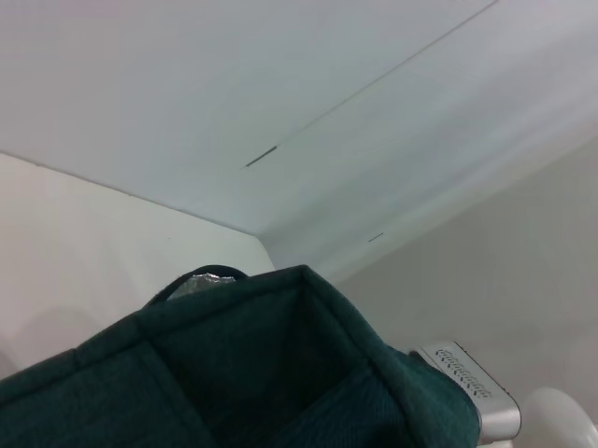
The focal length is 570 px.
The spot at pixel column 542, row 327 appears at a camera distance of 144 cm.
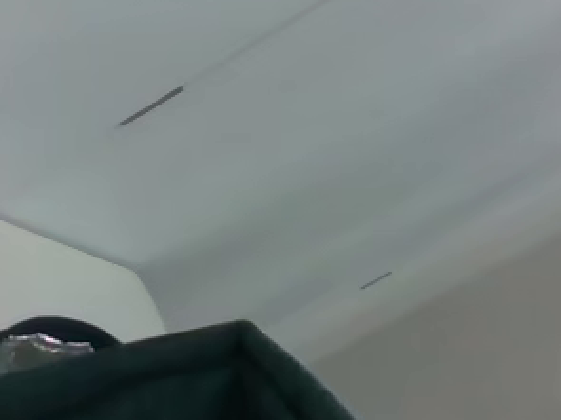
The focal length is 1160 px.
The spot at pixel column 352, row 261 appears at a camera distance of 116 cm.
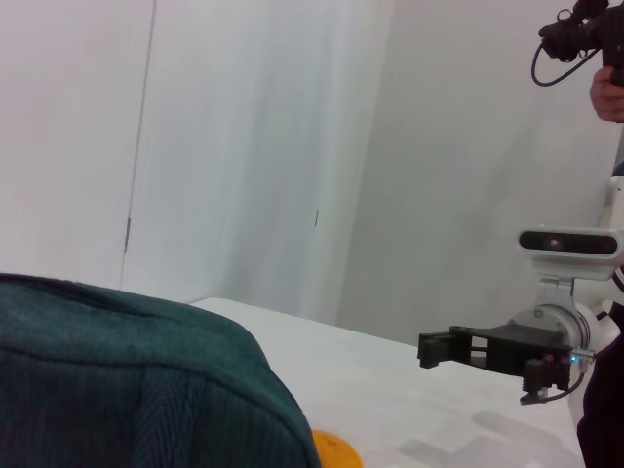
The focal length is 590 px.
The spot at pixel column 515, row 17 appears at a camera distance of 149 cm.
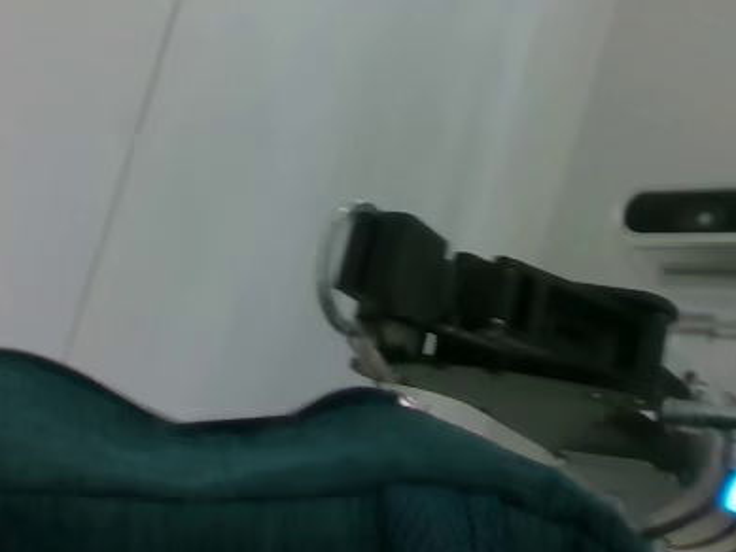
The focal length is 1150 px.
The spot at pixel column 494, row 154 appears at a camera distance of 117 cm.
